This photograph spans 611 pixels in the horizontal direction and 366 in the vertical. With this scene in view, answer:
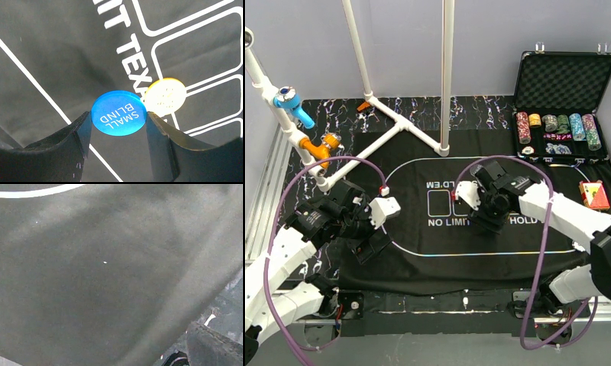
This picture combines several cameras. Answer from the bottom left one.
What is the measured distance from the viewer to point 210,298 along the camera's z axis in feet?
0.90

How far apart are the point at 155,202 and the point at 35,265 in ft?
0.34

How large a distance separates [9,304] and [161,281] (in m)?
0.12

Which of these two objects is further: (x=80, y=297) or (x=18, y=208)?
(x=80, y=297)

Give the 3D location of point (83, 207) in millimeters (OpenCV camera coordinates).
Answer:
(-29, -50, 240)

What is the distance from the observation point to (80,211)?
0.788 ft

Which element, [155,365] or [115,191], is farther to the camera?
[155,365]

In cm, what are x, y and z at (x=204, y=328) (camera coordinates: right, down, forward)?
(3.4, 2.2, 13.3)

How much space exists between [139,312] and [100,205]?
93mm

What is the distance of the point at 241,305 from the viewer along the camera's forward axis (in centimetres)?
28.0

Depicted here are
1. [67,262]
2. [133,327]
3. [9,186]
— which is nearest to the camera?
[9,186]

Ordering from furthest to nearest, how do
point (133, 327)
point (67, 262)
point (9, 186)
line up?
1. point (133, 327)
2. point (67, 262)
3. point (9, 186)

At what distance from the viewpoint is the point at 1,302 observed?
253 millimetres

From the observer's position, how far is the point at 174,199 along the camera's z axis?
0.25m

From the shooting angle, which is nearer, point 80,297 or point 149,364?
point 80,297

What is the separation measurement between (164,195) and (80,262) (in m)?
0.08

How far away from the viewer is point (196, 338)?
13.6 cm

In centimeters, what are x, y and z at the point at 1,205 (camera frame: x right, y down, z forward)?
(-8.9, -5.1, 23.2)

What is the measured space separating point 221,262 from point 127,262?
7.6 cm

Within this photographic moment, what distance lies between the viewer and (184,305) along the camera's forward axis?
0.27 meters

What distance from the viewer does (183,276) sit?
0.27 m

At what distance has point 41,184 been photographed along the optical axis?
0.23 metres

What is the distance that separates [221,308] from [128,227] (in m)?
0.11
